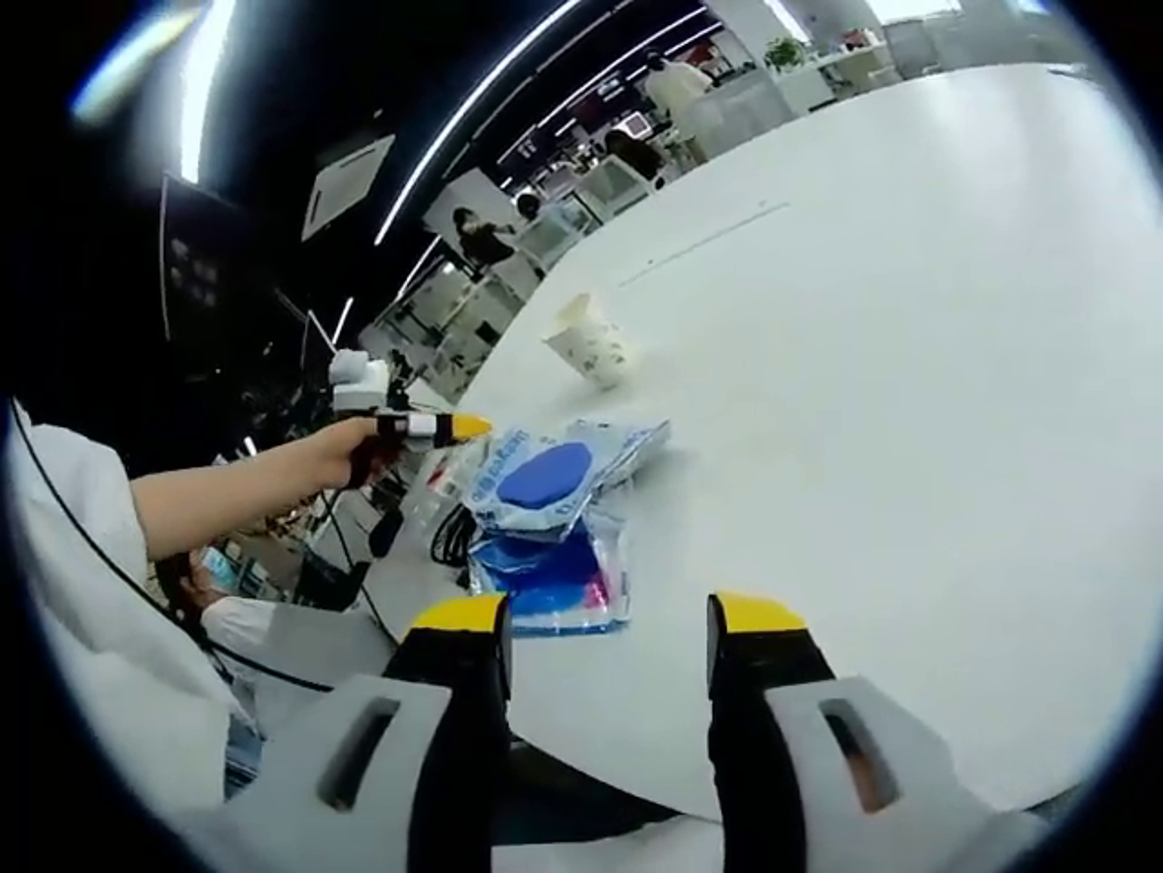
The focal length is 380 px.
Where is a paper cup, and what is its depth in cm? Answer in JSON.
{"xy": [587, 341], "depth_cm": 34.4}
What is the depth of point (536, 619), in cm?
23.5
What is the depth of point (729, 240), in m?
0.419
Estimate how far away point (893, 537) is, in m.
0.126
